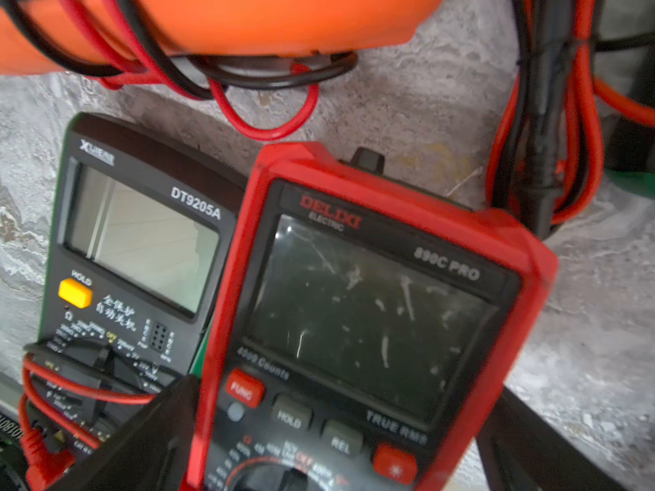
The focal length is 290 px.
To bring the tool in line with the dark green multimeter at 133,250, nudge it left.
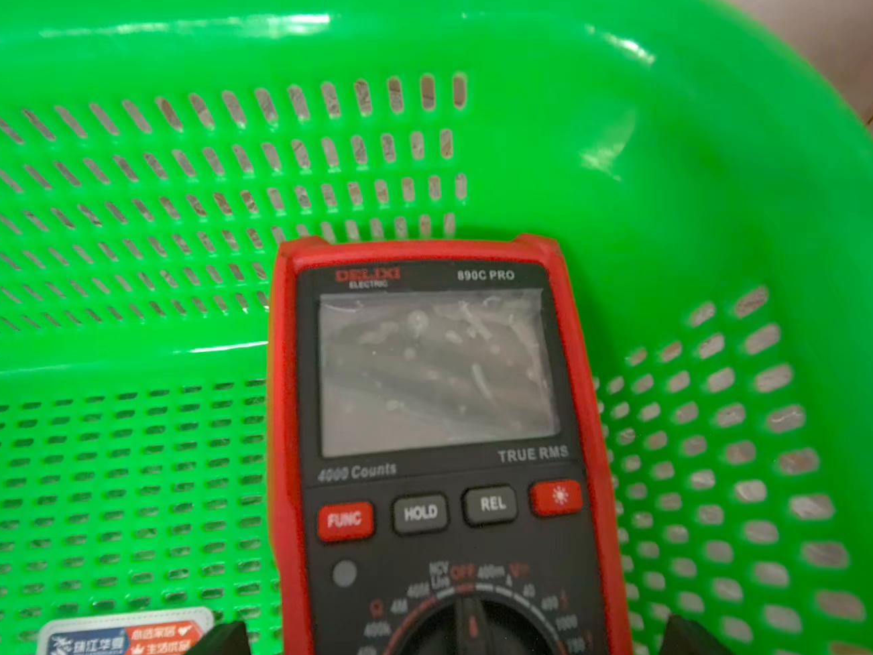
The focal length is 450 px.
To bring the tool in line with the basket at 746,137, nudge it right.
